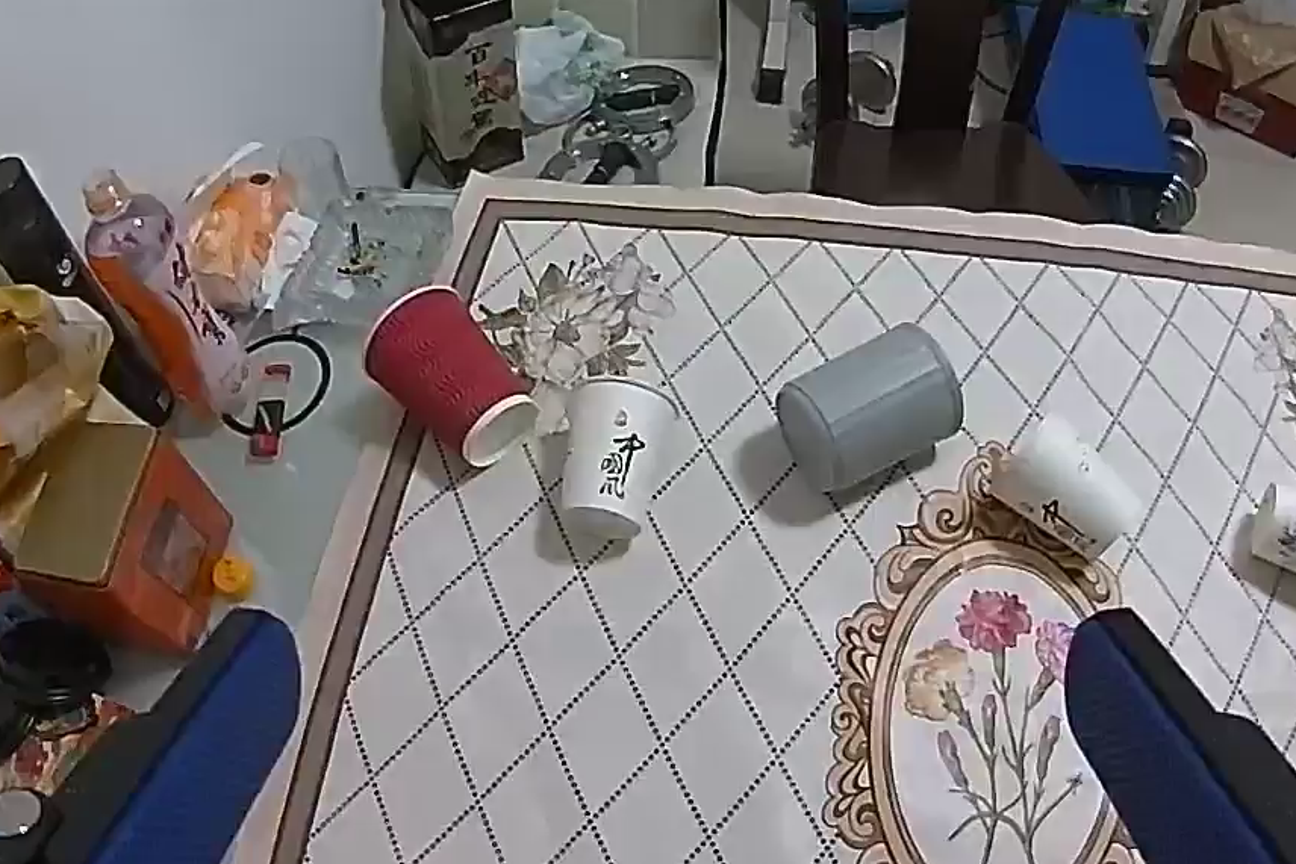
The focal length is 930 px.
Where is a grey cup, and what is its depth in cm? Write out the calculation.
Position in the image: (869, 407)
Edge pixels: (842, 354), (901, 468)
Span in the image = √((901 - 842)² + (468 - 354)²) = 128 px
True span ≈ 8.6 cm
Distance = focal length × true span / span in the image = 930 × 8.6 / 128 = 62.5 cm
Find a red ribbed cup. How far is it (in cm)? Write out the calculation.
Position in the image: (448, 372)
Edge pixels: (389, 310), (520, 441)
Span in the image = √((520 - 389)² + (441 - 310)²) = 185 px
True span ≈ 13.2 cm
Distance = focal length × true span / span in the image = 930 × 13.2 / 185 = 66.4 cm
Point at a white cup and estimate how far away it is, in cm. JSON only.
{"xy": [1066, 486], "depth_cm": 56.1}
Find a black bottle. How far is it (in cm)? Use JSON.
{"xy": [44, 256], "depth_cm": 52.7}
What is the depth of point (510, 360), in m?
0.712
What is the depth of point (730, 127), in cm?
203.9
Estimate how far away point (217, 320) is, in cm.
64.5
